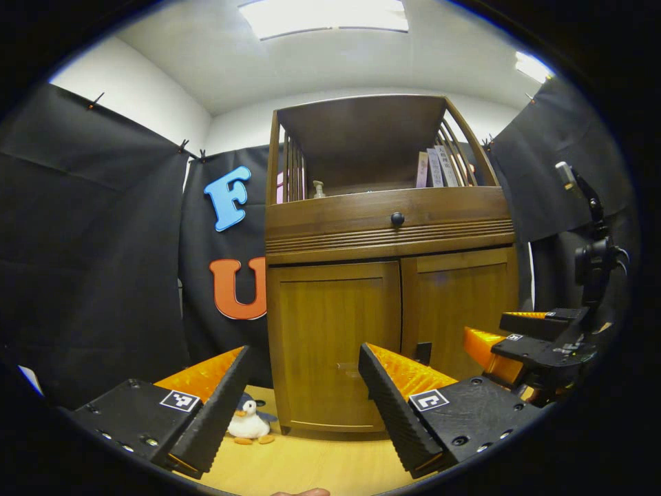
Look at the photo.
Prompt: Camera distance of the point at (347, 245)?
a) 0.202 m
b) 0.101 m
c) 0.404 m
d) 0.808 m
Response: c

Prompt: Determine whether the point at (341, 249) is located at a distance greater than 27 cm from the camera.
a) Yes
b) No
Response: a

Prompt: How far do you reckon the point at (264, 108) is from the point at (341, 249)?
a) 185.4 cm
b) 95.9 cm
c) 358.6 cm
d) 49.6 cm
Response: a

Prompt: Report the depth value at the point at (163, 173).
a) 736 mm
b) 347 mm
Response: a

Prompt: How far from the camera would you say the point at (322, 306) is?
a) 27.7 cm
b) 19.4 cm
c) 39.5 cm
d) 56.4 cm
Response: c

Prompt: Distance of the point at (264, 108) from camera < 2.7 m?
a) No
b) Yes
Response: b

